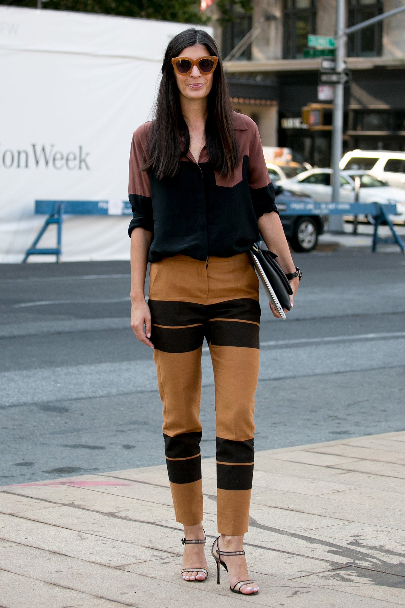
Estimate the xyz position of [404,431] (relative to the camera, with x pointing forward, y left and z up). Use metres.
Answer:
(5.54, -1.21, -0.77)

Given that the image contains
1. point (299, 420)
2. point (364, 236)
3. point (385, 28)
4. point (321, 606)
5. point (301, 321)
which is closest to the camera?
point (321, 606)

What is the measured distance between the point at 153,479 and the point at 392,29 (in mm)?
36748

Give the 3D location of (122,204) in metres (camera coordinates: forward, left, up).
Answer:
(17.69, 1.53, 1.91)

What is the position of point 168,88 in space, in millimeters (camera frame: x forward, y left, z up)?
(3244, 120, 757)

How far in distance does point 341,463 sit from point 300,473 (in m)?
0.32

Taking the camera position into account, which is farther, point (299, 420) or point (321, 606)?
point (299, 420)

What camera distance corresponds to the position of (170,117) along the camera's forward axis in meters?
3.21

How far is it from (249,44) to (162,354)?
40.4m

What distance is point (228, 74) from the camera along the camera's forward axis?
40406 mm

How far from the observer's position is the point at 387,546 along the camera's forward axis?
3438 millimetres

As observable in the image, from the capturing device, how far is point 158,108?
3.24 m

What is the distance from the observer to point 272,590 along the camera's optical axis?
2.98m

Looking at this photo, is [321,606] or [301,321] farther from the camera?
[301,321]

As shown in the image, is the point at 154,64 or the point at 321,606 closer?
the point at 321,606

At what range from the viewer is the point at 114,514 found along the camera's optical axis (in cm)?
385

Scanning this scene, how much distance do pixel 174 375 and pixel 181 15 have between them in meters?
22.7

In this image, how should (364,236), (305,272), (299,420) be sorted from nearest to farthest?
(299,420), (305,272), (364,236)

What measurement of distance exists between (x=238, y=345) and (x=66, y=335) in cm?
632

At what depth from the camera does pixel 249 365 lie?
310 cm

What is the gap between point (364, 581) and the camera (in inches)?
121

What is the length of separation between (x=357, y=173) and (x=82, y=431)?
78.9 ft

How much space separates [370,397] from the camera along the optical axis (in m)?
6.84
